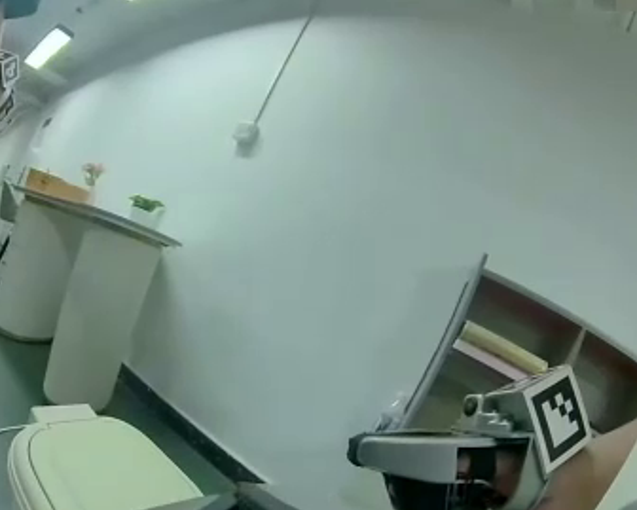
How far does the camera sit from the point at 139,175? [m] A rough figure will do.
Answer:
Roughly 1.58 metres.
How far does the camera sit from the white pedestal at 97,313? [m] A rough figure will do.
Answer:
Roughly 0.80 metres.
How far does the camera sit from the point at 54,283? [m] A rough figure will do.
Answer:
Roughly 1.06 metres.
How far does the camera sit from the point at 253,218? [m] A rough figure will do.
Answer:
Roughly 1.20 metres.
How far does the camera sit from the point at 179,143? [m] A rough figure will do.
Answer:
Roughly 1.52 metres.
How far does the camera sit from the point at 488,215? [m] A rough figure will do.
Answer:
Roughly 0.95 metres.
